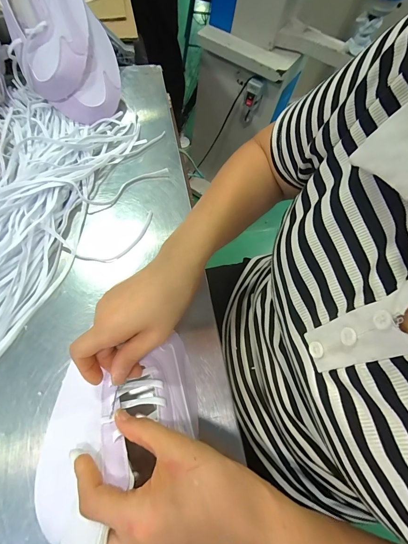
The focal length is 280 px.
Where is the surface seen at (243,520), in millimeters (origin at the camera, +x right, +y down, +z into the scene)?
(25, 173, 222)

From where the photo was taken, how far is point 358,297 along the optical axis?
197 millimetres

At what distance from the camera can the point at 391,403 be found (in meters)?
0.176

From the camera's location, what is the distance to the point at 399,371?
174mm

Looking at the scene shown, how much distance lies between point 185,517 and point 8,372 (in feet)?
0.788

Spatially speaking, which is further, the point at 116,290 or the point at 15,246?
the point at 15,246

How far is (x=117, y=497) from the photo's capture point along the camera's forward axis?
20.2 centimetres

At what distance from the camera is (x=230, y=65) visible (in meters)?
0.801

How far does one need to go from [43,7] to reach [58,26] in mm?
31

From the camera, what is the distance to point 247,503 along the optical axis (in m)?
0.225

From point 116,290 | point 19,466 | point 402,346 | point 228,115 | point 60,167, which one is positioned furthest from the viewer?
point 228,115

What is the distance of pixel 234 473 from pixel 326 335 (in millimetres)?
125

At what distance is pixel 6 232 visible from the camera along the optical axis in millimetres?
348

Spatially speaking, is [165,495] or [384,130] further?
[165,495]

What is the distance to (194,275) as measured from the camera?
0.840ft

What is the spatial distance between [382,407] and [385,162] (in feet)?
0.461

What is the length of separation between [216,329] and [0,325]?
0.879ft

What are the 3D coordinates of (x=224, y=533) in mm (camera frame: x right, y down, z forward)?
(12, 180, 219)

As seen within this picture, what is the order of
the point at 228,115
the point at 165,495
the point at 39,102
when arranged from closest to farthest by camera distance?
1. the point at 165,495
2. the point at 39,102
3. the point at 228,115

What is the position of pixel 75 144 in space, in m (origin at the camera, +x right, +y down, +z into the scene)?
(-0.191, -0.190, 0.388)

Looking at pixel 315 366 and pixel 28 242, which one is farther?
pixel 28 242

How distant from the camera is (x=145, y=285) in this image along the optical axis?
0.242 metres

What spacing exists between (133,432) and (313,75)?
1.479 meters
